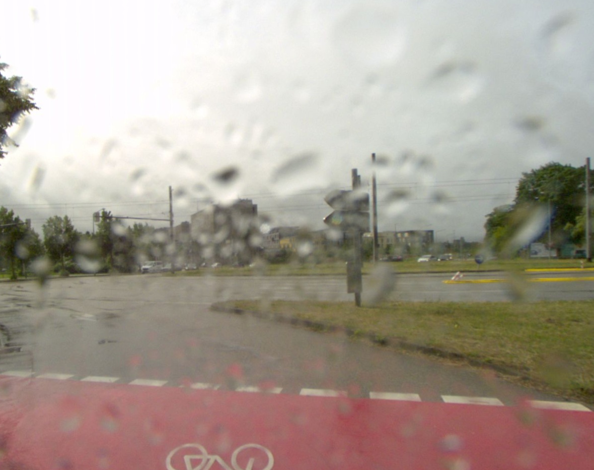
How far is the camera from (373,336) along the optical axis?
8375 mm

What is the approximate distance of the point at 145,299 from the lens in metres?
17.8

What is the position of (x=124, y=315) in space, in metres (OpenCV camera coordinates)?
(-5.29, 2.40, 12.95)

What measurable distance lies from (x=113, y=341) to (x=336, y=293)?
1100 centimetres

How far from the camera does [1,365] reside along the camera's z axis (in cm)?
659

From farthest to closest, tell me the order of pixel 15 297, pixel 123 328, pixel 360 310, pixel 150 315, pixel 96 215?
pixel 96 215, pixel 15 297, pixel 150 315, pixel 360 310, pixel 123 328

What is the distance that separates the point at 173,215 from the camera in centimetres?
4408

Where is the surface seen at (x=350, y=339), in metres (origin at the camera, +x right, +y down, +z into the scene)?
(0.85, 1.88, 8.52)

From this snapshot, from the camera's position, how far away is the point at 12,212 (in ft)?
170

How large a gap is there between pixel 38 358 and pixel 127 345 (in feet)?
5.56

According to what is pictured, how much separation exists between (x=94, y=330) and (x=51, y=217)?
198 feet

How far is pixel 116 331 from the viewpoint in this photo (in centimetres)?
1001

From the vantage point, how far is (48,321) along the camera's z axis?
11.7 m

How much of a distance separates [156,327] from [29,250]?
2115 inches

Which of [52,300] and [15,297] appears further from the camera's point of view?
[15,297]

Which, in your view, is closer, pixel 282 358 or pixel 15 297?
pixel 282 358

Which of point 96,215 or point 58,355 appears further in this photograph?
point 96,215

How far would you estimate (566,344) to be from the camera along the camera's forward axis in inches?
313

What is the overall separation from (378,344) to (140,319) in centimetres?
718

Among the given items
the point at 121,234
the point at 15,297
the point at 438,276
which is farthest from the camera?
the point at 121,234

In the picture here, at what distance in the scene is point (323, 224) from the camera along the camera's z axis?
11118 millimetres

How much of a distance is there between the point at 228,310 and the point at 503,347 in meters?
7.06

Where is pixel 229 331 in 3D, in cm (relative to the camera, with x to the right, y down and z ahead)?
(-159, 214, 1002)
